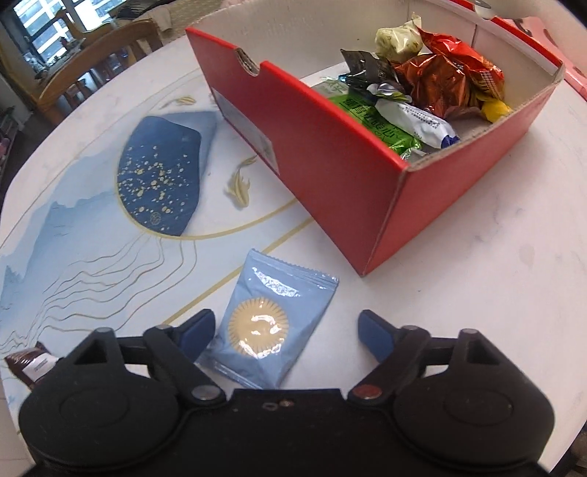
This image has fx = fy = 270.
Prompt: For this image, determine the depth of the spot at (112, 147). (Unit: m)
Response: 0.264 m

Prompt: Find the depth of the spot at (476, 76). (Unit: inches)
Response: 6.3 in

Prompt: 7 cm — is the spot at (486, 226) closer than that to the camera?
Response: No

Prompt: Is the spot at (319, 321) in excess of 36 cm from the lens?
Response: No

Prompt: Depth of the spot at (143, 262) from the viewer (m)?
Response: 0.196 m

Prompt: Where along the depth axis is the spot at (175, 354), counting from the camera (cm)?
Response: 7.3 cm

